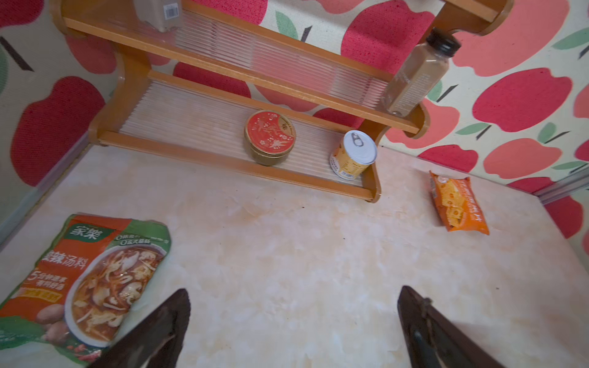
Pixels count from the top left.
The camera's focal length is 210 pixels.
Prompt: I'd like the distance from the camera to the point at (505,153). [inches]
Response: 22.6 inches

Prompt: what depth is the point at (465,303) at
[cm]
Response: 36.5 centimetres

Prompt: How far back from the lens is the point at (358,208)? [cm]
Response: 41.0 centimetres

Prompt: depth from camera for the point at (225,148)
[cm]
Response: 39.1 centimetres

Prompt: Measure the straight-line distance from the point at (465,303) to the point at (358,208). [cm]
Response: 23.8 centimetres

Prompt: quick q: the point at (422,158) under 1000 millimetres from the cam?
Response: yes

